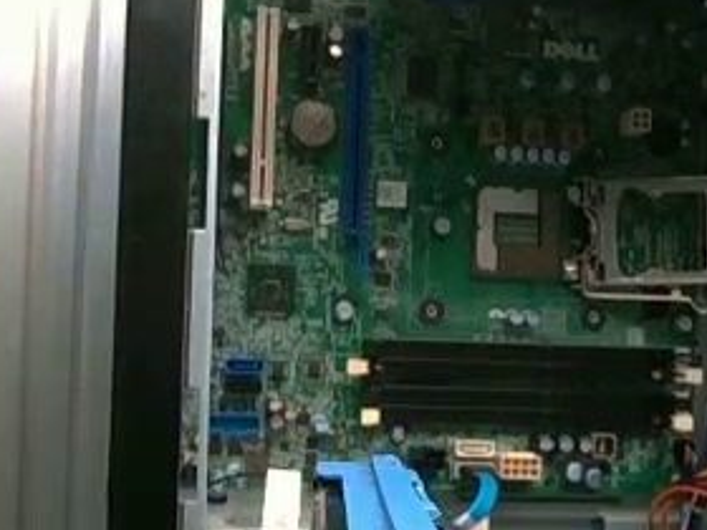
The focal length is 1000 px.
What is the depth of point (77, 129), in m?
0.442
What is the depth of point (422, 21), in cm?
44.3
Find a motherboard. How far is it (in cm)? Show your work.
Position in the image: (475, 233)
Edge pixels: (461, 480), (484, 1)
Size in pixels = sqrt((484 - 461)**2 + (480 - 1)**2) = 480 px
Real size ~ 21.3 cm
Distance from the camera = focal length * real size / size in pixels = 1000 * 21.3 / 480 = 44.4 cm
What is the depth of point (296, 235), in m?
0.434
